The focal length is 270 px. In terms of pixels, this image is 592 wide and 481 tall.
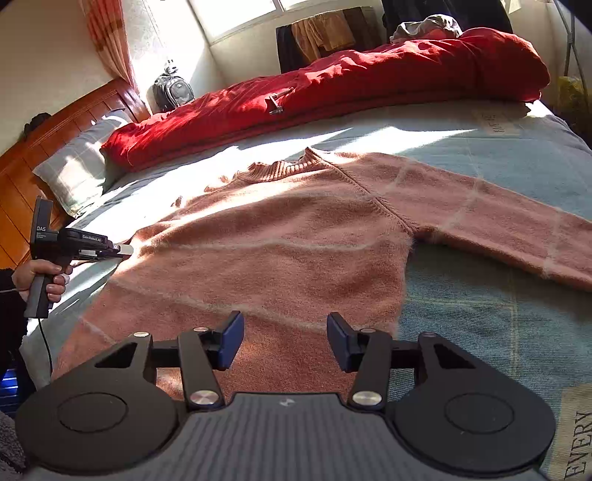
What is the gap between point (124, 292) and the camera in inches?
14.47

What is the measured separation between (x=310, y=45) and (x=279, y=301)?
172.1 cm

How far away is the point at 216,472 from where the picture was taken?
35mm

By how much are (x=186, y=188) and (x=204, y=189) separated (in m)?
0.095

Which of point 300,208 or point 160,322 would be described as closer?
point 160,322

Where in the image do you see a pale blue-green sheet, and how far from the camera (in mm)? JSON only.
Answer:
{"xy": [481, 307], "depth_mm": 183}

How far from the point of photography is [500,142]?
13.05 inches

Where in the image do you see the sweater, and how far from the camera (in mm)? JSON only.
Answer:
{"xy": [281, 252], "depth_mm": 293}

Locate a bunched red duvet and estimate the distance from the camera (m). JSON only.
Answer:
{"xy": [333, 88], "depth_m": 0.593}

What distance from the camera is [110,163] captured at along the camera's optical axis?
3.769ft

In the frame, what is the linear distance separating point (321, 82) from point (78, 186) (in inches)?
46.19

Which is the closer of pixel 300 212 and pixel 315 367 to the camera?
pixel 315 367

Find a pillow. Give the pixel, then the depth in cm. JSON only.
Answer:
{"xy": [77, 166], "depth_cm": 100.9}

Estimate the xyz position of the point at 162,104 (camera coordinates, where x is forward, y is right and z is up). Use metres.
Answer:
(1.618, -0.884, 1.075)

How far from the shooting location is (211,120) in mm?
810

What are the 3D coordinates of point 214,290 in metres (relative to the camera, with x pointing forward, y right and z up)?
(0.293, -0.079, -0.039)

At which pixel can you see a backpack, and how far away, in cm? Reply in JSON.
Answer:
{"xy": [173, 90], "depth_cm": 160.0}

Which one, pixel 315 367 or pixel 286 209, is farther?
pixel 286 209

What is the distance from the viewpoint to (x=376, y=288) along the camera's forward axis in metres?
0.218

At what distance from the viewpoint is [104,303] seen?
369 mm

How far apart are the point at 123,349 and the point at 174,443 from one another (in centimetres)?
4.4

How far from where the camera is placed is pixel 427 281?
0.723 feet
